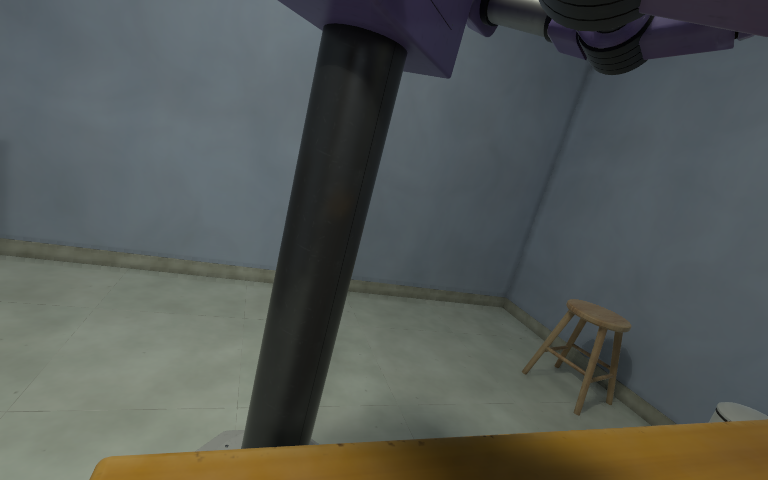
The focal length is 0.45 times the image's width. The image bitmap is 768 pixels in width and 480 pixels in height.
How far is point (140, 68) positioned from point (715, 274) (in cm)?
281.4

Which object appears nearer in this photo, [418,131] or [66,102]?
[66,102]

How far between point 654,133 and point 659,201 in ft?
1.280

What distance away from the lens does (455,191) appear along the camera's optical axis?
242.2 centimetres

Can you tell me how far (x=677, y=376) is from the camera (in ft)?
5.614

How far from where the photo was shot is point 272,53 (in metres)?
1.848

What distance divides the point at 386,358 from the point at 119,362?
106.4 cm

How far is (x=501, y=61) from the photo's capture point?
7.348ft

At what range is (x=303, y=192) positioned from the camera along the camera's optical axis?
0.631 meters

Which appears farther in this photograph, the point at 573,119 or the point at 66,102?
the point at 573,119

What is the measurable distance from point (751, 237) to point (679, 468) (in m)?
1.825

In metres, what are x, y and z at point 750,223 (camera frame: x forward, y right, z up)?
(1.551, 1.571, 0.071)

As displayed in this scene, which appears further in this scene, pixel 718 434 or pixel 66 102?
pixel 66 102

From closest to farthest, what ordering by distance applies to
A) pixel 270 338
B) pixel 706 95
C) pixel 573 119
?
pixel 270 338 → pixel 706 95 → pixel 573 119

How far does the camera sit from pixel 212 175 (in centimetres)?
193.7

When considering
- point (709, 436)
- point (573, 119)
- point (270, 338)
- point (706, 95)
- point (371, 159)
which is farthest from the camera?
point (573, 119)

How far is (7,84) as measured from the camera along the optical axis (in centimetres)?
157.6

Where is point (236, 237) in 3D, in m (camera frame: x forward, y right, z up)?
(2.075, -0.846, 0.014)

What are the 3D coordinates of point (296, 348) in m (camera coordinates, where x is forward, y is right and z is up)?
(0.692, -0.167, -0.207)

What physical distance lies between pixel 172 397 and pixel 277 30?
170.4 cm

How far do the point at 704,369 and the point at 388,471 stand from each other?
204.8 cm

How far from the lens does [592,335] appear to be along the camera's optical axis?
7.011 ft

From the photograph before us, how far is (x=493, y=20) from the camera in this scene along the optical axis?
72.1 centimetres
